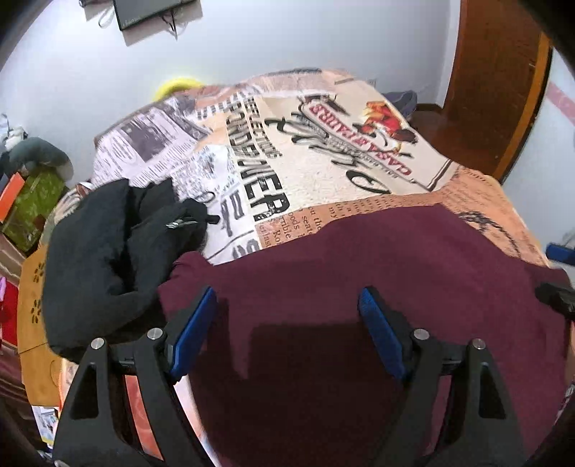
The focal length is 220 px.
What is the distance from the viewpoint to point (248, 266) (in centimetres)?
13.5

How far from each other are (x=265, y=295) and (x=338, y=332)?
0.148 feet

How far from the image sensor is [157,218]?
0.647ft

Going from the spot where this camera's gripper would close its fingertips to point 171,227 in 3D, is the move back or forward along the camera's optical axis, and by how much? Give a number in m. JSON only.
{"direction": "forward", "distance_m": 0.058}

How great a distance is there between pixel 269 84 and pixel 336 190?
347mm

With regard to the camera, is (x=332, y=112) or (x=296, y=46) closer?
(x=332, y=112)

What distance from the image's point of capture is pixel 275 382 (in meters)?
0.09

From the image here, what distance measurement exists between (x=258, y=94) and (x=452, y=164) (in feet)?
1.40

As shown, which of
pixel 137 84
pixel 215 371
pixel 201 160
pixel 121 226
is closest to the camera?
pixel 215 371

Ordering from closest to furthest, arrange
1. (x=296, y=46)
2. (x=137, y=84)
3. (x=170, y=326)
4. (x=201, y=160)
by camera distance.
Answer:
(x=170, y=326), (x=201, y=160), (x=137, y=84), (x=296, y=46)

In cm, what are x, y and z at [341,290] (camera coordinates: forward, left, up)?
(11.7, -2.9, -3.3)

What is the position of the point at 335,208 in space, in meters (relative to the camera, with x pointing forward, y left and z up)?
(0.235, -0.051, 0.025)

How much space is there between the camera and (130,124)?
358 millimetres

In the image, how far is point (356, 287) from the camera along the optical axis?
0.12m

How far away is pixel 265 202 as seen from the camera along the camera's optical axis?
0.24 meters

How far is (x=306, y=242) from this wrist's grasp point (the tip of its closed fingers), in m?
0.03

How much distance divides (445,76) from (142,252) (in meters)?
2.29

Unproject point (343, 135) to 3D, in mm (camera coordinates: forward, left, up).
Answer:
(387, -106, 184)

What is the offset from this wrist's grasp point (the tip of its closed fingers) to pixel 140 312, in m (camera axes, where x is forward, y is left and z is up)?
(0.010, 0.120, -0.031)

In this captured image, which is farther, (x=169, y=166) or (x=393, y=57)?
(x=393, y=57)

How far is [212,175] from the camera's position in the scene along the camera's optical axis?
0.30 metres

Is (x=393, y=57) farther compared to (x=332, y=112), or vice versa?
(x=393, y=57)

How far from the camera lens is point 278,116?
401 millimetres

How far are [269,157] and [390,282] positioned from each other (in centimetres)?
25.0

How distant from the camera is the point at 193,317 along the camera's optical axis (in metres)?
0.08

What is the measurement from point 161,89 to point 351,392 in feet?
4.34

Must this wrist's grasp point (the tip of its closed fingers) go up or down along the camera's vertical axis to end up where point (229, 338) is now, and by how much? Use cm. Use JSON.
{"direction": "down", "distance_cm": 2.4}
